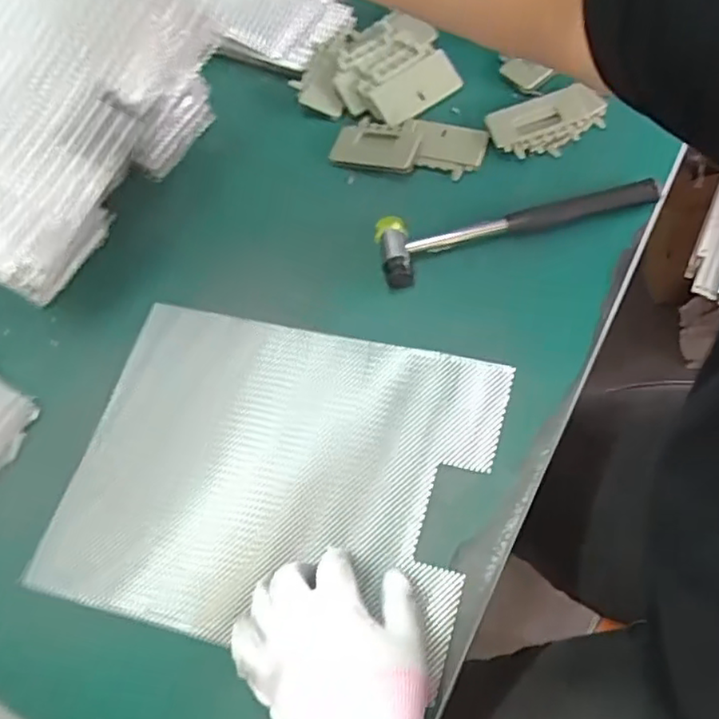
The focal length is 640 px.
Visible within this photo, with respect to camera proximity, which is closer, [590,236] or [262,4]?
[590,236]

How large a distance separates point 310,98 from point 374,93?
6.5cm

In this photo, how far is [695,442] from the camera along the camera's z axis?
1.033 ft

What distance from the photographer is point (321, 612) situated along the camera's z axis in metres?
0.401

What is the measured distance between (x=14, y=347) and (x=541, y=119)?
20.62 inches

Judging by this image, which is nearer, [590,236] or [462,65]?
[590,236]

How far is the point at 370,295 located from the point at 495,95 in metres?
0.236

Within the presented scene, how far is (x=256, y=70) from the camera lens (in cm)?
70.0

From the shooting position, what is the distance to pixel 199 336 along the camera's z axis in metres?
0.590

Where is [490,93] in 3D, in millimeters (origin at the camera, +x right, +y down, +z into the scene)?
(131, -261, 622)

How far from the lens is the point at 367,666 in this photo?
36.8 cm

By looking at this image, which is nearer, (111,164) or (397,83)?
(111,164)

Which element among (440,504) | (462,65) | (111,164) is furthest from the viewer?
(462,65)

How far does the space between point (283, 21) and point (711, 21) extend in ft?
1.545

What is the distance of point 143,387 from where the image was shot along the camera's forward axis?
57.9cm

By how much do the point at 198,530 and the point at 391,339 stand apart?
23.5 cm

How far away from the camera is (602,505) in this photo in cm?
55.0

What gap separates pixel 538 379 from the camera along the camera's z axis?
2.028 ft

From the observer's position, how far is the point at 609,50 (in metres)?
0.326

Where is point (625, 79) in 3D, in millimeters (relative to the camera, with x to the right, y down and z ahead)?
(145, -152, 332)

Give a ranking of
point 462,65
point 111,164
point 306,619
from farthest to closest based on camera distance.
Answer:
point 462,65 → point 111,164 → point 306,619

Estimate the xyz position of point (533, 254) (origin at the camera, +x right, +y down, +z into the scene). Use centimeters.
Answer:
(15.7, -9.4, 55.7)
